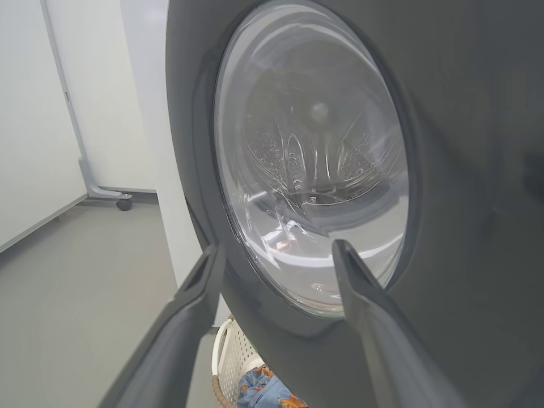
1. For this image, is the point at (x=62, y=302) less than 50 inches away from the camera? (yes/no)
Yes.
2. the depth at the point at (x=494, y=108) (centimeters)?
Close to 11.1 centimeters.
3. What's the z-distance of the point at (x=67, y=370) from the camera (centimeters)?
The point at (x=67, y=370) sits about 54.0 centimeters away.
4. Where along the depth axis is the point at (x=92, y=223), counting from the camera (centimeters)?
It's 104.5 centimeters away.
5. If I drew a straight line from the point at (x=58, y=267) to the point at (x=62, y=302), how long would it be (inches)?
Straight line: 6.5 inches.
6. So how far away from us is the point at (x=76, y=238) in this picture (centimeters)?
I'd say 95.2 centimeters.
